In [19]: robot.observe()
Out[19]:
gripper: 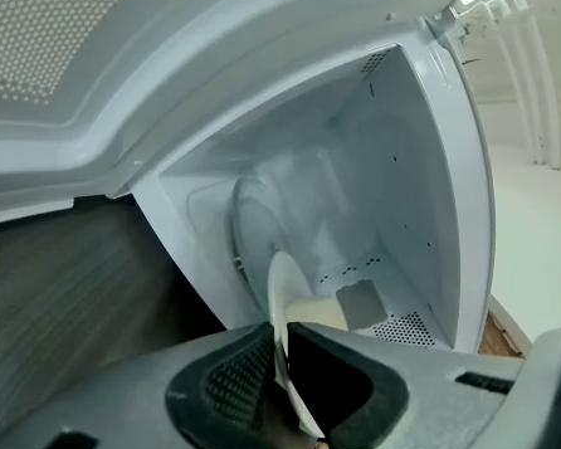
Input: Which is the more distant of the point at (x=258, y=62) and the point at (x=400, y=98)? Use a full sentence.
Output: Of the point at (x=258, y=62) and the point at (x=400, y=98), the more remote from the camera is the point at (x=400, y=98).
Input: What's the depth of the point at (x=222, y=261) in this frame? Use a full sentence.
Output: The camera is separated from the point at (x=222, y=261) by 0.161 m.
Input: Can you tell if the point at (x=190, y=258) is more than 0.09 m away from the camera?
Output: Yes
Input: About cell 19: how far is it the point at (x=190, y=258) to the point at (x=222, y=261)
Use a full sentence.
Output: Taking depth into account, the point at (x=190, y=258) and the point at (x=222, y=261) are 0.029 m apart.
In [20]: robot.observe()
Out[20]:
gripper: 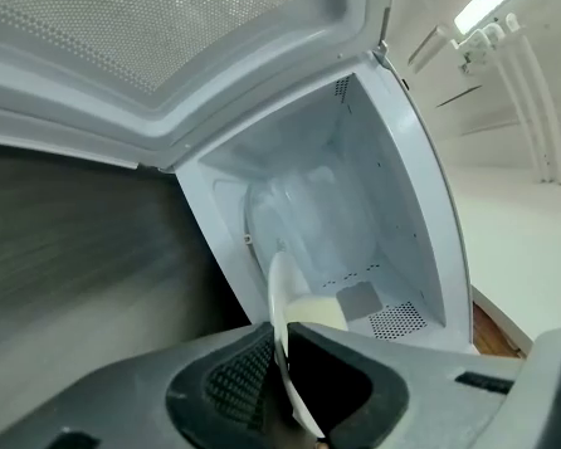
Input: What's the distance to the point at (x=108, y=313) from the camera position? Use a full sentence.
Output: The point at (x=108, y=313) sits 0.093 m from the camera.
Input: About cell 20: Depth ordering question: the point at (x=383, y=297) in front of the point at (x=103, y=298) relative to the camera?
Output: No
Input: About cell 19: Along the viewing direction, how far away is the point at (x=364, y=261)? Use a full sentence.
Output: Measured from the camera, the point at (x=364, y=261) is 0.384 m away.
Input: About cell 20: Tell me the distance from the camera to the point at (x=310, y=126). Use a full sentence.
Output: The range from the camera to the point at (x=310, y=126) is 0.251 m.
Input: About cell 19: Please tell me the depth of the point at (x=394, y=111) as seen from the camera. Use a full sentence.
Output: The camera sees the point at (x=394, y=111) at a depth of 0.127 m.
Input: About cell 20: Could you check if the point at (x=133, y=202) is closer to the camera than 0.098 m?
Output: No
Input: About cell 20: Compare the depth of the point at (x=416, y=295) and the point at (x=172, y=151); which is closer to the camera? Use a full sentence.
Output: Comparing the point at (x=416, y=295) and the point at (x=172, y=151), the smaller distance from the camera belongs to the point at (x=172, y=151).
